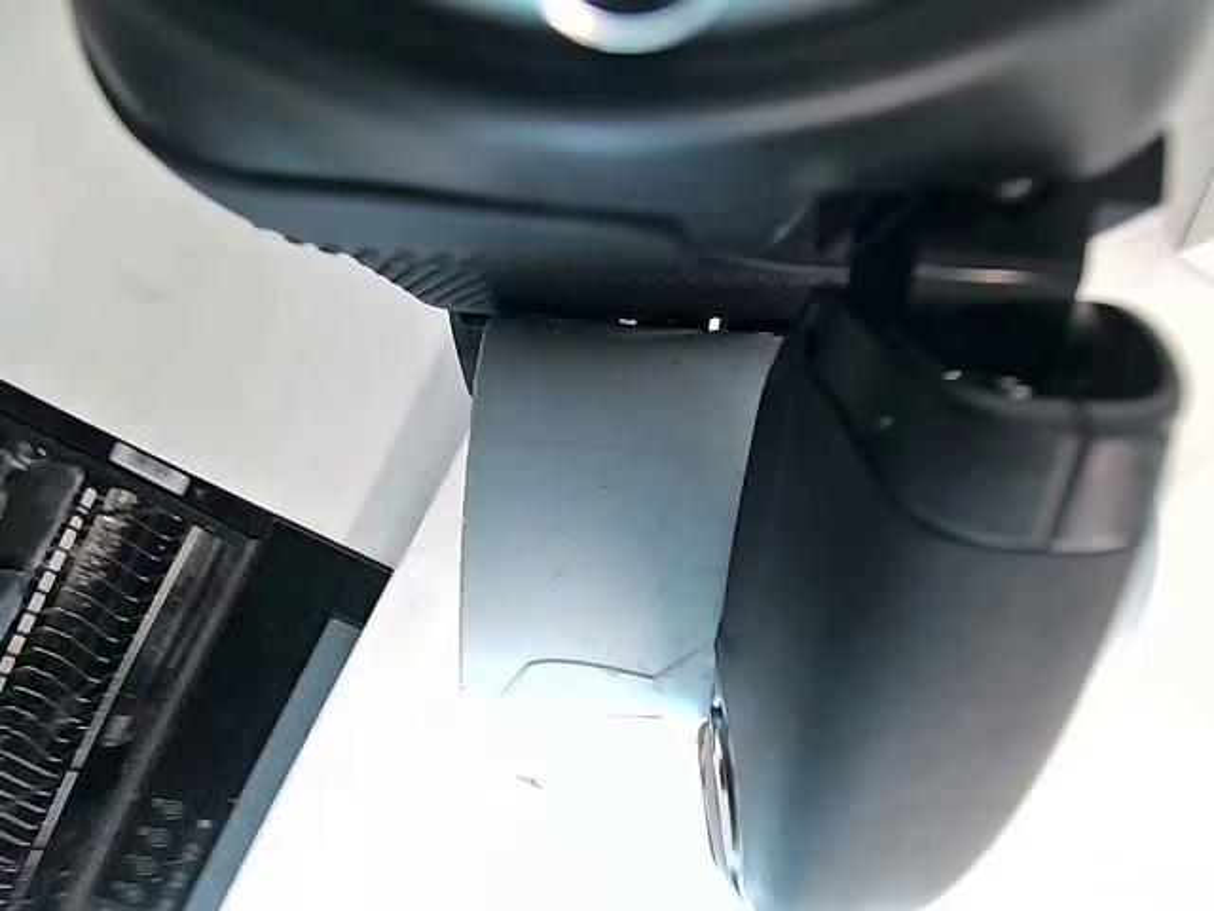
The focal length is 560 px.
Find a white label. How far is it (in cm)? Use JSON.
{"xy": [133, 460], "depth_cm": 41.9}
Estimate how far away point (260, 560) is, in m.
0.423
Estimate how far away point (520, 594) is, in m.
0.079
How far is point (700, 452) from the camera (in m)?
0.078
